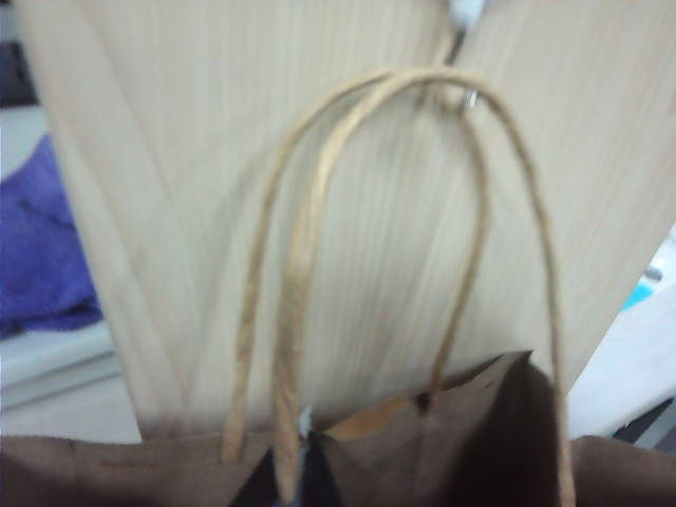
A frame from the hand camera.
- What depth would a depth sensor at the camera report for the loop tops @ (444,79)? Reply in plain English.
- Around 0.106 m.
- Compare the depth of pixel (563,259) and pixel (644,331); which is closer to the camera? Reply in plain English.
- It looks like pixel (563,259) is nearer.
- Check if pixel (371,340) is closer to camera than pixel (170,266).
- no
- Pixel (444,391) closer than pixel (104,230)?
- no
- what is distance of pixel (485,56) to the camera
Reply in plain English.
- The camera is 0.109 m from pixel (485,56).
- What is the Euclidean distance between the loop tops @ (444,79) and pixel (170,266)? Reply in plain English.
- About 0.078 m apart.
- distance from pixel (104,230) to pixel (485,56)? Reply in plain English.
- That's roughly 0.095 m.
